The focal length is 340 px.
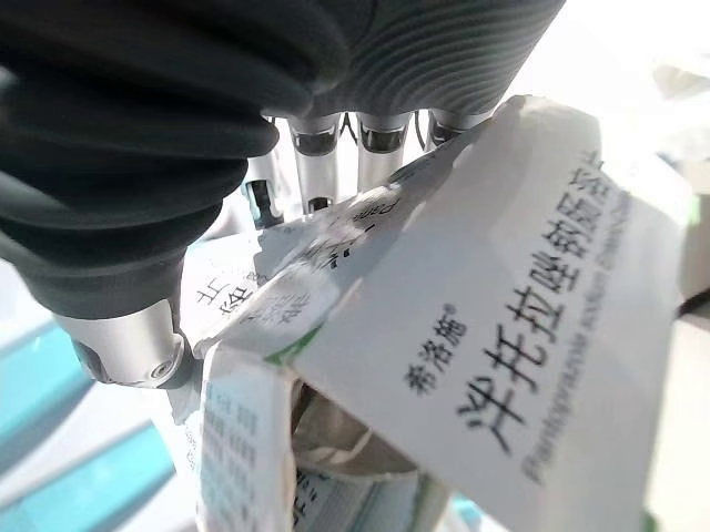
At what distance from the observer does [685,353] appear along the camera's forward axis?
2.735 feet

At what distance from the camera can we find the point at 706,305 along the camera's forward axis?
92.4 centimetres
